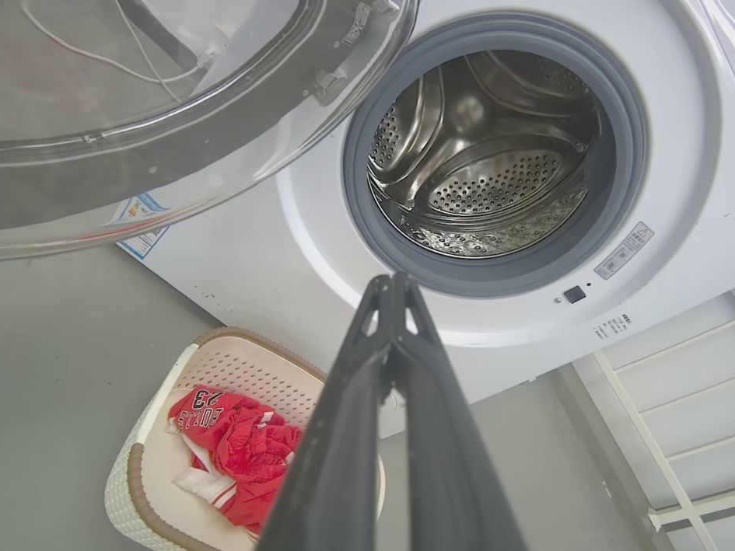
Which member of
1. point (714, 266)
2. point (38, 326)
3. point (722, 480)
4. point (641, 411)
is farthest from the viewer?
point (641, 411)

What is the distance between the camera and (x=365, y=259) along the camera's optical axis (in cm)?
53.4

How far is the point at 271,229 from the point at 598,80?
41.1 cm

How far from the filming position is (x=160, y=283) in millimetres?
635

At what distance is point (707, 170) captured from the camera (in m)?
0.37

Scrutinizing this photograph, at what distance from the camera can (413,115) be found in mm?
764

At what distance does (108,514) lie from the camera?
411mm

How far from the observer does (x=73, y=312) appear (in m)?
0.53

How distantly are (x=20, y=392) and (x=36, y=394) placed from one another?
0.01 metres

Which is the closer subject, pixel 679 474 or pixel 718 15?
pixel 718 15

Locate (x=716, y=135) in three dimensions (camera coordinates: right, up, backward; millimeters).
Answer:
(353, 142, -344)

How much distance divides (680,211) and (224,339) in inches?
22.52

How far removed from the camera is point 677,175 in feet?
1.26

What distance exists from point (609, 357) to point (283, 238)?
198.5cm

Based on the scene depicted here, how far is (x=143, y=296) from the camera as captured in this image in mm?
607

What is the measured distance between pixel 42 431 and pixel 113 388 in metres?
0.09

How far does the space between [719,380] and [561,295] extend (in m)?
1.77

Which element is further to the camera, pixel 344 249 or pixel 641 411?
pixel 641 411

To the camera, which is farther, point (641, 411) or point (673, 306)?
point (641, 411)

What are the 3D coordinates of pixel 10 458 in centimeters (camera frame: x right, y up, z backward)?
(-37.5, -19.3, -41.5)

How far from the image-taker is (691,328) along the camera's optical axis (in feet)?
5.50

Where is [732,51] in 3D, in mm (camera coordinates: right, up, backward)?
(334, 206, -302)

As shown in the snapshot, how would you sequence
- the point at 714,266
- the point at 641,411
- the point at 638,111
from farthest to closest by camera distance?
the point at 641,411 → the point at 714,266 → the point at 638,111
